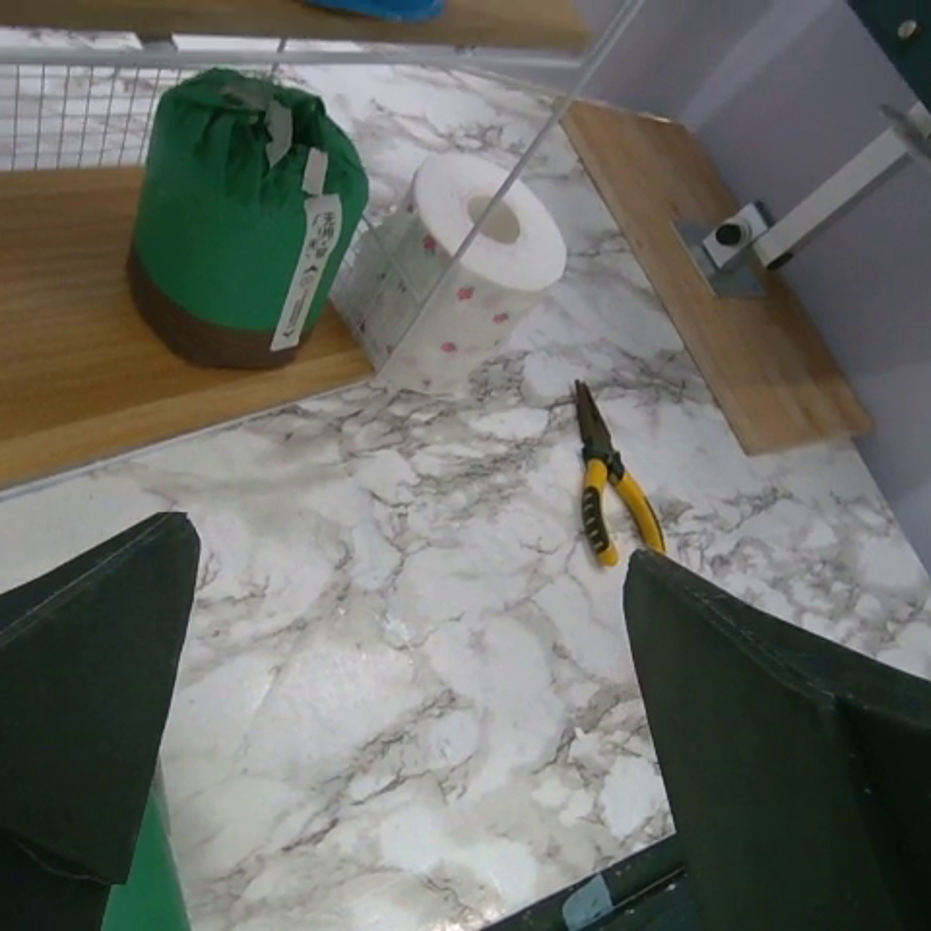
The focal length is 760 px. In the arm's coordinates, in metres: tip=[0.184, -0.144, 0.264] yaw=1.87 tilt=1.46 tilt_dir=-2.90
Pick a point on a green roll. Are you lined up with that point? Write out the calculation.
Green roll: at (255, 198)
Spot straight below the gripper: (158, 788)
Offset right in the image ≈ -0.026 m (as if seen from straight overhead; perspective puts the point's pixel right of the landing spot)
Offset up in the image ≈ 0.235 m
Image right, in the arm's axes = (cos(yaw), sin(yaw)) = (cos(1.87), sin(1.87)) = (-0.295, 0.956)
Image up, in the arm's axes = (-sin(yaw), cos(yaw)) = (-0.956, -0.295)
Move = offset right × image right + offset up × image up = -0.026 × (-0.295, 0.956) + 0.235 × (-0.956, -0.295) = (-0.217, -0.094) m
Target = tip + move = (0.184, -0.144) + (-0.217, -0.094) = (-0.033, -0.238) m
Length of the move = √((-0.217)² + (-0.094)²) = 0.236 m
Lined up (within 0.02 m)? 0.236 ≥ 0.02, so no
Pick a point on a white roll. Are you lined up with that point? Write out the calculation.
White roll: at (421, 348)
Spot straight below the gripper: (158, 788)
Offset right in the image ≈ 0.106 m
Offset up in the image ≈ 0.270 m
Image right, in the arm's axes = (cos(yaw), sin(yaw)) = (cos(1.87), sin(1.87)) = (-0.295, 0.956)
Image up, in the arm's axes = (-sin(yaw), cos(yaw)) = (-0.956, -0.295)
Move = offset right × image right + offset up × image up = 0.106 × (-0.295, 0.956) + 0.270 × (-0.956, -0.295) = (-0.289, 0.022) m
Target = tip + move = (0.184, -0.144) + (-0.289, 0.022) = (-0.105, -0.122) m
Length of the move = √((-0.289)² + 0.022²) = 0.290 m
Lined up (within 0.02 m)? 0.290 ≥ 0.02, so no
